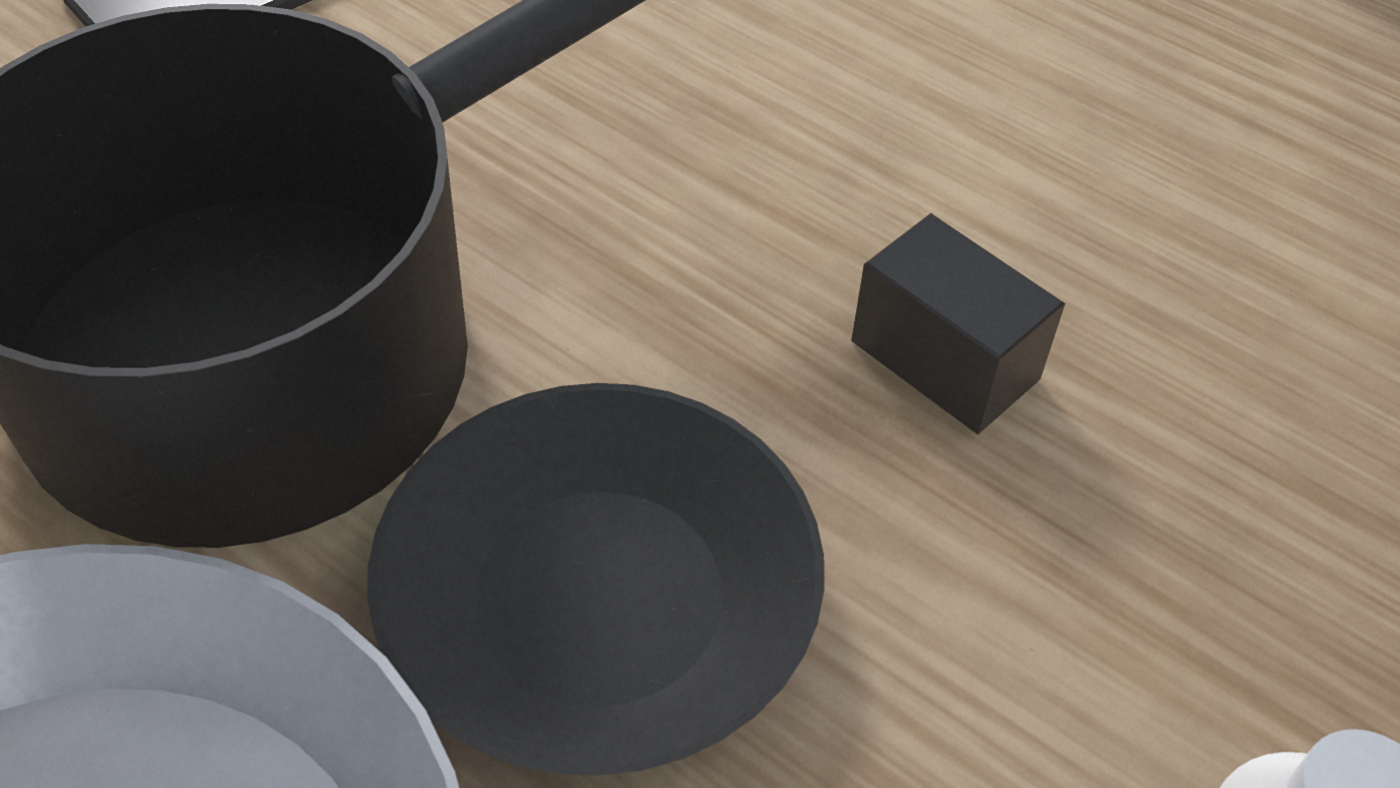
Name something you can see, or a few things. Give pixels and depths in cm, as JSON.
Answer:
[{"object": "plate", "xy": [596, 578], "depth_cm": 49.3}, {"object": "pot", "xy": [235, 244], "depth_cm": 58.2}]

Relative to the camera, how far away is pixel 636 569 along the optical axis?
49.5 centimetres

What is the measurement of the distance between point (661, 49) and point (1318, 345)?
11.95 inches

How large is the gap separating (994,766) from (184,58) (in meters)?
0.373

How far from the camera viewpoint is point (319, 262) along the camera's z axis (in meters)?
0.577

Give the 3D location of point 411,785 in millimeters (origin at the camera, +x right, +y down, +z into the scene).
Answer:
(-81, 110, 418)

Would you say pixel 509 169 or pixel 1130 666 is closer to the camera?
pixel 1130 666

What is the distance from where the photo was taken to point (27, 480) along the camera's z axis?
51.6cm

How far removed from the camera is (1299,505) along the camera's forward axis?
523 millimetres

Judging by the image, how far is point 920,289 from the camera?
20.54 inches

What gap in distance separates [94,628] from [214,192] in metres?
0.202

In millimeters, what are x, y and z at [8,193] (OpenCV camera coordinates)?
(-243, -70, 524)

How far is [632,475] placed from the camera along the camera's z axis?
515 mm

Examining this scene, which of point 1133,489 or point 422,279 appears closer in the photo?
point 422,279

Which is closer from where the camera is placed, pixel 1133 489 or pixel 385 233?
pixel 1133 489

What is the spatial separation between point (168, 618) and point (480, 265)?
191 mm

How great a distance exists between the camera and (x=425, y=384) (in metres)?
0.506

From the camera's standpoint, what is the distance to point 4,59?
0.652 meters
